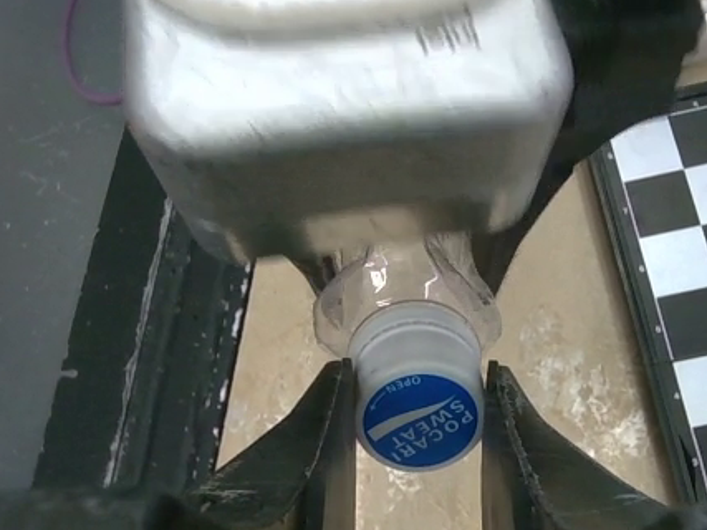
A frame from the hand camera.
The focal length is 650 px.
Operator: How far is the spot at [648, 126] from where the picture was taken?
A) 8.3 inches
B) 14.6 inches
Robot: B
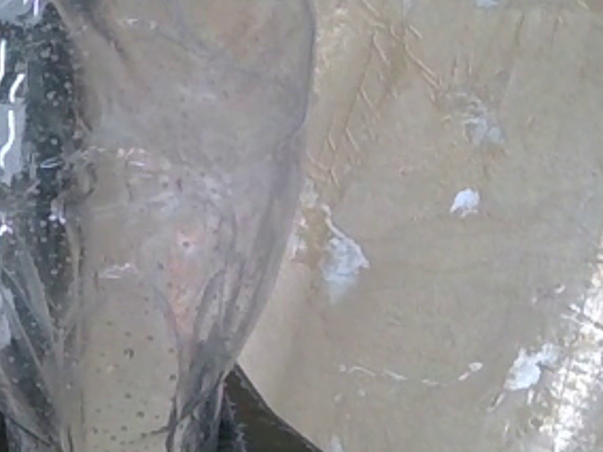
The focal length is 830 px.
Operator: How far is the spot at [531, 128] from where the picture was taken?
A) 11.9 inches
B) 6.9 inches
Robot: A
